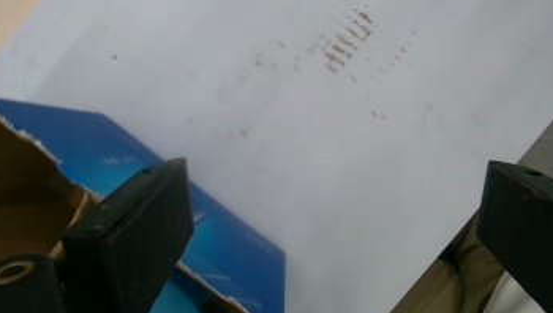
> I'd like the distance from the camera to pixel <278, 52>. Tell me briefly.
The depth of pixel <278, 52> is 35.5 cm.
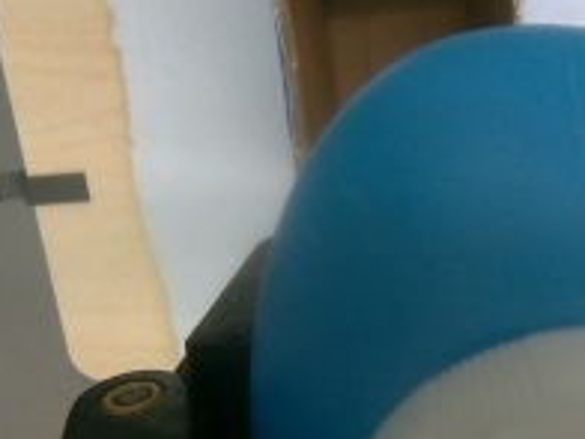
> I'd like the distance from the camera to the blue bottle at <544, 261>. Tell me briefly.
The depth of the blue bottle at <544, 261> is 7.2 cm.
